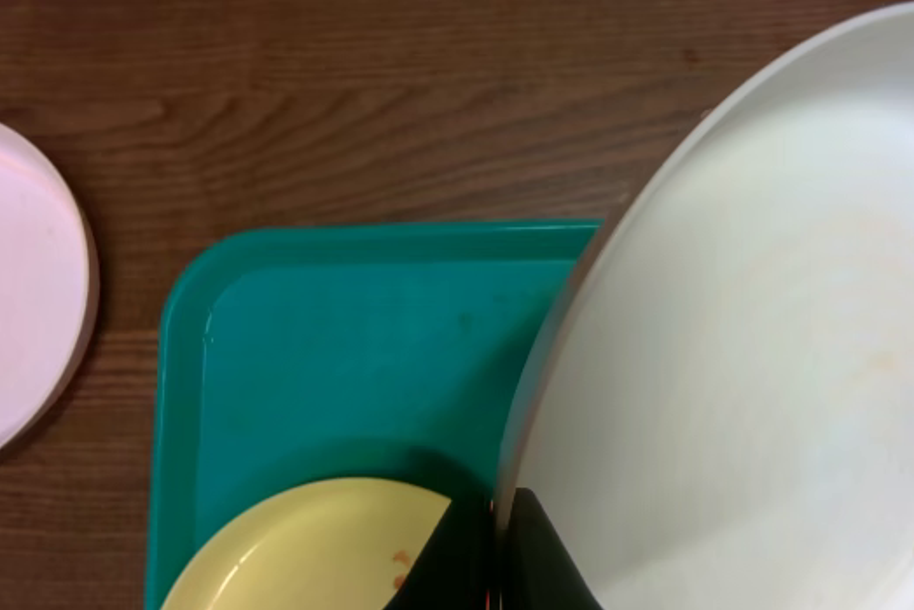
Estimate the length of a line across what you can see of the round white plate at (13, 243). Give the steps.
True span: about 14.5 cm
Edges: (14, 133), (14, 434)
Apparent span = 434 - 133 = 301 px
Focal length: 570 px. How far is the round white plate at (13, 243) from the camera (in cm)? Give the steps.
Distance = focal length * true span / apparent span = 570 * 14.5 / 301 = 27.5 cm
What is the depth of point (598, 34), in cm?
29.3
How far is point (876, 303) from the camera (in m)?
0.125
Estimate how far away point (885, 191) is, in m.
0.121
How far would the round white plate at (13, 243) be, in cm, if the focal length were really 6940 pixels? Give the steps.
Distance = focal length * true span / apparent span = 6940 * 14.5 / 301 = 334.3 cm
